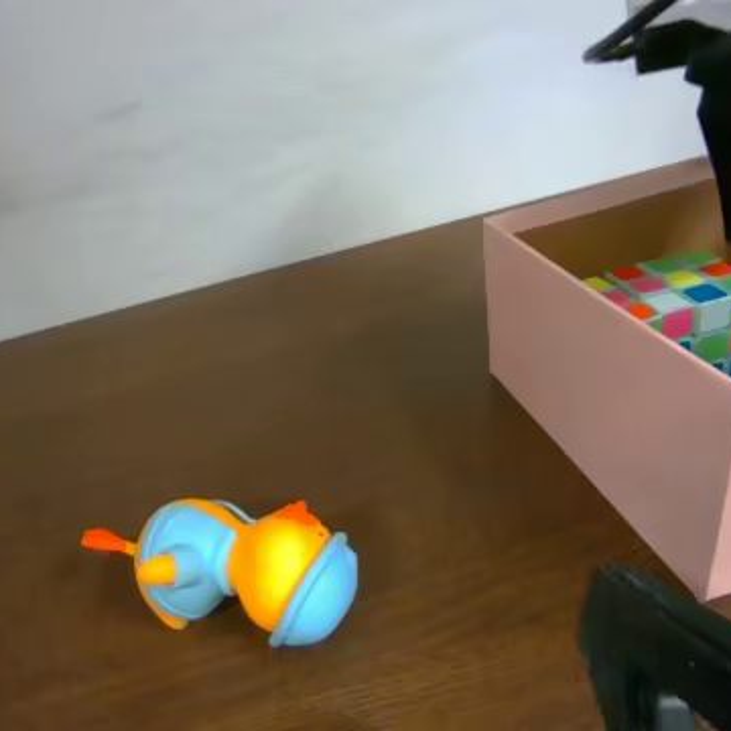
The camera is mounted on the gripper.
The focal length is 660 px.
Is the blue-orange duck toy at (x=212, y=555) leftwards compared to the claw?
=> yes
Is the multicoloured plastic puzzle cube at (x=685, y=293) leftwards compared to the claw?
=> no
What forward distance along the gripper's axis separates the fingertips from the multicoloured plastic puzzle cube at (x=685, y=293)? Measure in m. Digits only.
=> 0.253
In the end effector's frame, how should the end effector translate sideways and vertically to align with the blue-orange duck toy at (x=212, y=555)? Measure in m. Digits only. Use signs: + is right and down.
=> -0.026, 0.120
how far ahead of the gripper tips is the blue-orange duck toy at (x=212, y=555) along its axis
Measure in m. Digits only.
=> 0.143
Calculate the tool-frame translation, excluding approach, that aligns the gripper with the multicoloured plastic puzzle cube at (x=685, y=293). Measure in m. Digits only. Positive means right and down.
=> 0.213, 0.043
